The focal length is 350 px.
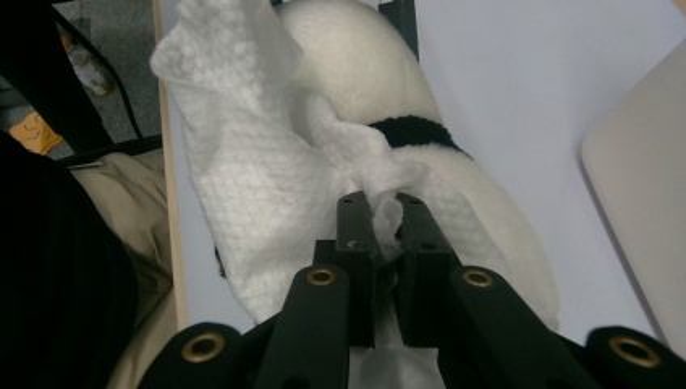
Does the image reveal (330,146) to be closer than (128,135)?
Yes

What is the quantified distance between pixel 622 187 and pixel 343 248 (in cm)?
25.6

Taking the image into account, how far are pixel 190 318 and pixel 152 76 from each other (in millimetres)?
1157

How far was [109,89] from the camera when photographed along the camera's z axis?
1.111 meters

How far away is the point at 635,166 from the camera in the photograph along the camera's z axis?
0.752 ft

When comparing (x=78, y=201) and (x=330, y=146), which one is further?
(x=78, y=201)

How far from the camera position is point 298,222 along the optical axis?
0.104m

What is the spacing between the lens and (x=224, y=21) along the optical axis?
8.9 cm

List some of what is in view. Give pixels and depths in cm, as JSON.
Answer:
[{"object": "white wipe", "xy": [245, 162], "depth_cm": 10.1}]

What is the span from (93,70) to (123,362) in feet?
3.412

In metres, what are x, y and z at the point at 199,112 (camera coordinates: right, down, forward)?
(-0.040, -0.023, 0.099)

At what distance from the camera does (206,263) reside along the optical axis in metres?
0.251

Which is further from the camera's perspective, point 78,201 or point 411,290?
point 78,201

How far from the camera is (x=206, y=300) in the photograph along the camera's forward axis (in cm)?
24.0

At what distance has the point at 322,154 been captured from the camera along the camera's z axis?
11.7 centimetres

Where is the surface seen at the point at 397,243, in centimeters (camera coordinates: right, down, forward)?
(1.4, 1.3, 9.1)

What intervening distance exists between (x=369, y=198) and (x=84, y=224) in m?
0.329

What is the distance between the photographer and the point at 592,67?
0.325m
